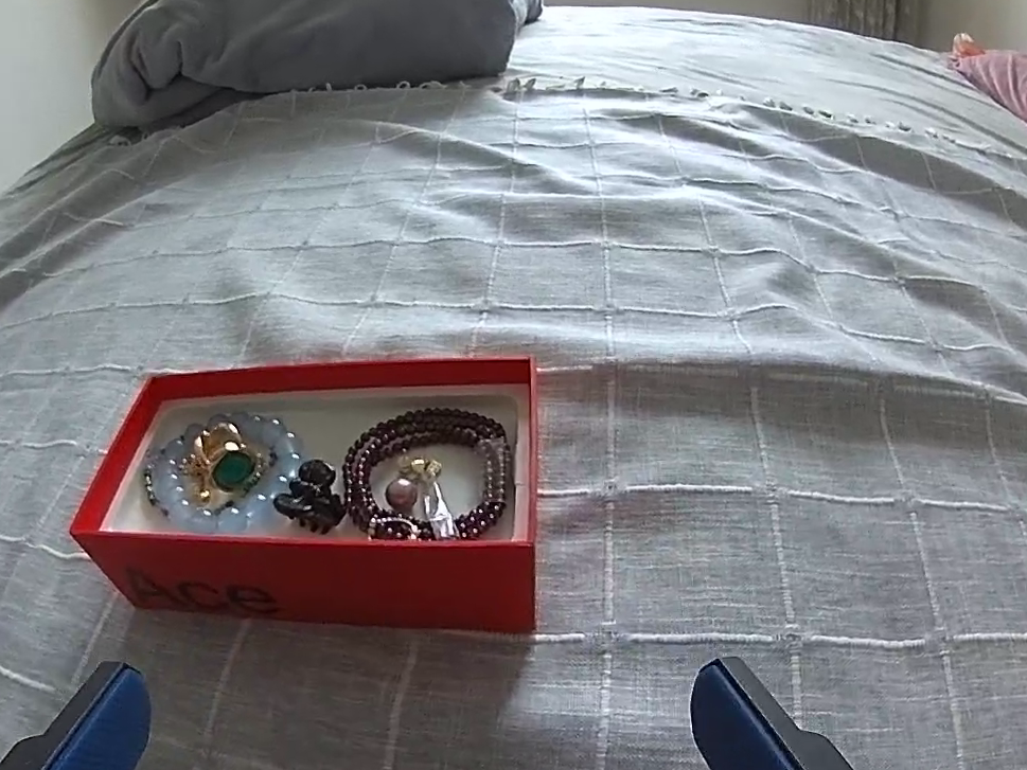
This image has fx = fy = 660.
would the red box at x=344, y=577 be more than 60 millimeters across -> yes
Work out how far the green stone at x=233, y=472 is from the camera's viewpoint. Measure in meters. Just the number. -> 0.254
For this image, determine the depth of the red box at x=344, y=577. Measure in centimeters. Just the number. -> 22.2
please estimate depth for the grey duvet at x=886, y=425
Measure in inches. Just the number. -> 10.6
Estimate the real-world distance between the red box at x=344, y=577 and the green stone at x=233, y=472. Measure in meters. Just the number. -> 0.068
